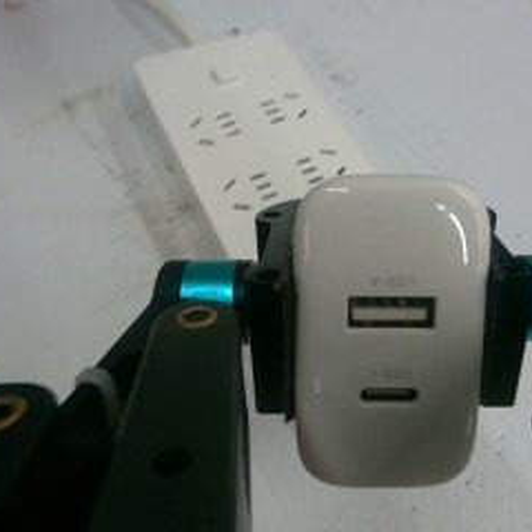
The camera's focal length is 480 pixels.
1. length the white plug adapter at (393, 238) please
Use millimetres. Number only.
59
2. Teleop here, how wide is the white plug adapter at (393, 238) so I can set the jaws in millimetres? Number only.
34
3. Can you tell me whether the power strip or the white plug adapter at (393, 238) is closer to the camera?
white plug adapter
